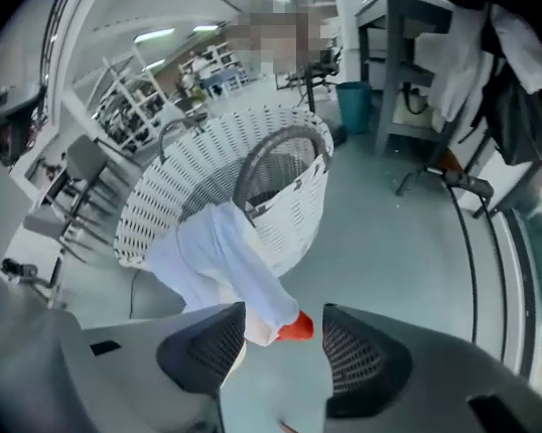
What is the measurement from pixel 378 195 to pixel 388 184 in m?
0.093

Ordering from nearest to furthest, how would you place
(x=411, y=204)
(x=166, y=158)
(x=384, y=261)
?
(x=166, y=158) < (x=384, y=261) < (x=411, y=204)

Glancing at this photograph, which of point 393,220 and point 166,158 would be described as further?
point 393,220

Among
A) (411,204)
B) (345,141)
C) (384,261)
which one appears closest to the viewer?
(384,261)

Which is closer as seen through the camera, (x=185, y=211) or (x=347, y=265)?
(x=185, y=211)

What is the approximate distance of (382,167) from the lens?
63.5 centimetres

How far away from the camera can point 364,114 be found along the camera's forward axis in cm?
71.8

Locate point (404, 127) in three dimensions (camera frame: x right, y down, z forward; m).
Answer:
(0.594, -0.422, 0.498)

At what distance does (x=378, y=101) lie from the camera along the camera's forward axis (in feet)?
2.130

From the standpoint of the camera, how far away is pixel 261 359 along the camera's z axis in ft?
1.141

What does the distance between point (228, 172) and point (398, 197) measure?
677 millimetres

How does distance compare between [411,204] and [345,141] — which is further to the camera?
[345,141]

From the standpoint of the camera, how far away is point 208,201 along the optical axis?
0.436m

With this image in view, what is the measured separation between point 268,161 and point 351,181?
416mm

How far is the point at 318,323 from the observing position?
1.222ft

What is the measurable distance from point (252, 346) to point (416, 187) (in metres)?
0.922

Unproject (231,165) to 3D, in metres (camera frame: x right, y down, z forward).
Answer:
(-0.121, -0.155, 0.448)

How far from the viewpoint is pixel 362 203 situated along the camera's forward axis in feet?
1.849

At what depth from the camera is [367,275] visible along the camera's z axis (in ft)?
1.349

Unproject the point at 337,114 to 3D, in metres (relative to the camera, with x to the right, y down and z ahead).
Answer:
(0.522, -0.833, 1.042)

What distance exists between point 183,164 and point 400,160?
956mm

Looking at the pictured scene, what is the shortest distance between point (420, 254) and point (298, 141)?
55.0 centimetres

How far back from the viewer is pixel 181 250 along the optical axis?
17.6cm
